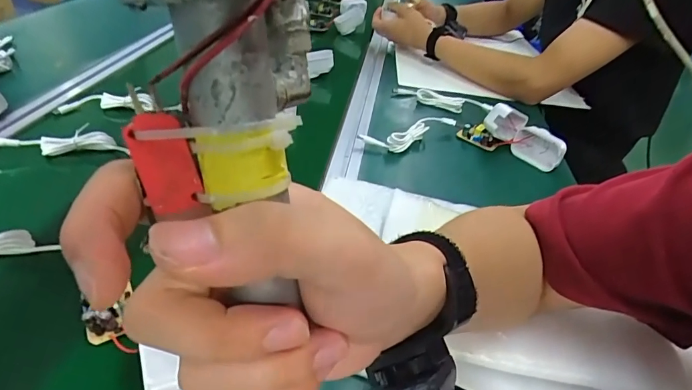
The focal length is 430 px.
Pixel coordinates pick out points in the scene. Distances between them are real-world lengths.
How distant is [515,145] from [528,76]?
0.737 feet

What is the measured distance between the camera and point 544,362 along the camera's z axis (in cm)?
33.2

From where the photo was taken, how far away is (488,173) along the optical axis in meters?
0.648

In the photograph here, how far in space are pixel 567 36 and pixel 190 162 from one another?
2.688ft

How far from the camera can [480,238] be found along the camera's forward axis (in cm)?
34.7

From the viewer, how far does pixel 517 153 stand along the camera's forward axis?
65.3 cm

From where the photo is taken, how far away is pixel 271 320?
131 mm

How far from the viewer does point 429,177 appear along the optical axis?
24.44 inches

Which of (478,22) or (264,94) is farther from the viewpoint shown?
(478,22)

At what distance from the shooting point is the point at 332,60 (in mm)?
805

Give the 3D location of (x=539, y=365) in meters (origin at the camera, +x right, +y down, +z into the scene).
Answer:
(0.148, 0.130, 0.331)

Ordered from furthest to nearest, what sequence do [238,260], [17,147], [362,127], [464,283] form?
[362,127]
[17,147]
[464,283]
[238,260]

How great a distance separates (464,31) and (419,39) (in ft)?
0.380

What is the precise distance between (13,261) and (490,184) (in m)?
0.580

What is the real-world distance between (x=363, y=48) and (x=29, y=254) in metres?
0.878

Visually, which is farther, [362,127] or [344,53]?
[344,53]

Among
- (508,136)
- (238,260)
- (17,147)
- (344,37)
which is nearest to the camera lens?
(238,260)

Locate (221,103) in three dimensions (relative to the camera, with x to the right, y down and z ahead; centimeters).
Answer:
(-3.3, -2.4, 11.4)

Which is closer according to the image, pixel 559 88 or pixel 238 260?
pixel 238 260

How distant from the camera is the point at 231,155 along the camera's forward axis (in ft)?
0.392

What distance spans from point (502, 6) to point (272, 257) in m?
1.228

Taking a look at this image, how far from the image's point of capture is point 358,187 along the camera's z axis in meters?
0.516

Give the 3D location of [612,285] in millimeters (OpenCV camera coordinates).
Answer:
(181, 62, 294)
